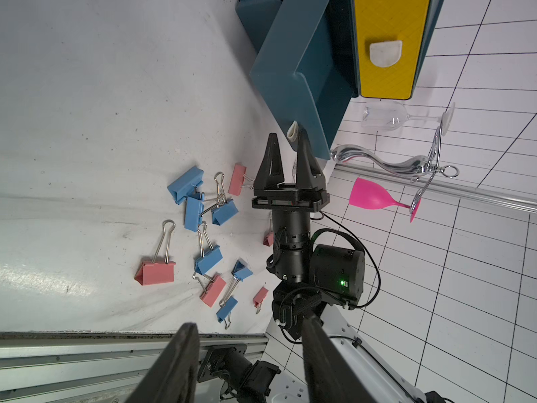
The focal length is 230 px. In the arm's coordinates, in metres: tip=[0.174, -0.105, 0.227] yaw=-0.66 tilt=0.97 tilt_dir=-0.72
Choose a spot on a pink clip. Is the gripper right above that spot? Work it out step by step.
Pink clip: at (214, 288)
Going straight down, the gripper lands at: (48, 193)
Gap right in the image ≈ 0.168 m
Gap up in the image ≈ -0.260 m
Image right, in the arm's axes = (cos(yaw), sin(yaw)) = (cos(-0.66), sin(-0.66)) = (0.790, -0.613)
Image up, in the arm's axes = (-sin(yaw), cos(yaw)) = (0.613, 0.790)
Move = gap right · image right + gap up · image up = 0.168 · (0.790, -0.613) + (-0.260) · (0.613, 0.790) = (-0.027, -0.308) m
Goal = tip + move = (0.174, -0.105) + (-0.027, -0.308) = (0.147, -0.413) m
Distance to move = √((-0.027)² + (-0.308)²) = 0.309 m
Lined up (within 0.02 m)? 0.309 ≥ 0.02, so no
